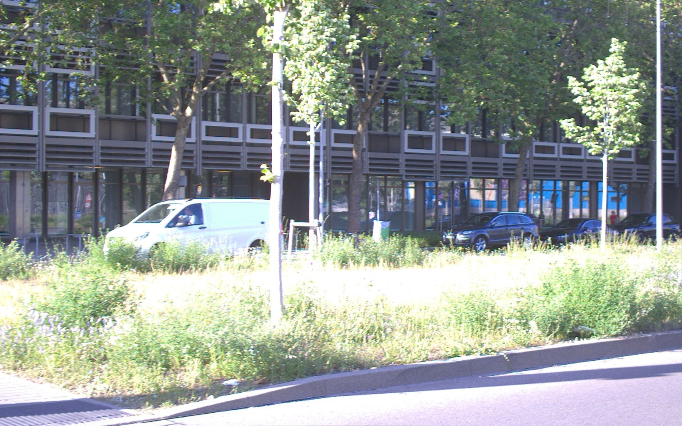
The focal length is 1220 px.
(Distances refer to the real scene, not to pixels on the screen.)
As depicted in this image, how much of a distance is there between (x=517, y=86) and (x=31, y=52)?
1858 centimetres

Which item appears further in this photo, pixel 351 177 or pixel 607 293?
pixel 351 177

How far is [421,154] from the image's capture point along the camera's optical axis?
61.5 metres

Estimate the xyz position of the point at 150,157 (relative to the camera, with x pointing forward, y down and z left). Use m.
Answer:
(50.82, -2.14, 7.85)

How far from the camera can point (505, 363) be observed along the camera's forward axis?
1035 centimetres

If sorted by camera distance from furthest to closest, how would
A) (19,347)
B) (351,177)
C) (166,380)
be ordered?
(351,177) > (19,347) > (166,380)

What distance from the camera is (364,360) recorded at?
987cm

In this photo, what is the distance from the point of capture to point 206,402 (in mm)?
8360

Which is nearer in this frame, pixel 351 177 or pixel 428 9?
pixel 428 9

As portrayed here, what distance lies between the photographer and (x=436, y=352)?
10219 millimetres

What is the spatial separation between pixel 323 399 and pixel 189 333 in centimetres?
141

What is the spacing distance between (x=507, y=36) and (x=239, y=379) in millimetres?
40481

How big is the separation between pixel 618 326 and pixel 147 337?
4.74 metres

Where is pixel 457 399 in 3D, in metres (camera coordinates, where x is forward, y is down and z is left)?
(9.03, 1.41, -0.88)

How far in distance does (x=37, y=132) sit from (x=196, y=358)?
4070 cm

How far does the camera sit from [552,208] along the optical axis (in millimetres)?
70296

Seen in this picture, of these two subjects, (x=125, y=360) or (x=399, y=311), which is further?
(x=399, y=311)

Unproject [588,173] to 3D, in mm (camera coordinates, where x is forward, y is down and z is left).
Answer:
(70436, -2002, -14432)

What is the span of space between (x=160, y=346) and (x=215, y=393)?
104 centimetres

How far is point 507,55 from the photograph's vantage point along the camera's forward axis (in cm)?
4770

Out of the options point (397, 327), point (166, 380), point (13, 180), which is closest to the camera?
point (166, 380)

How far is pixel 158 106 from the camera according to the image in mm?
51152

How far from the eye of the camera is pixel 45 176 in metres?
55.3
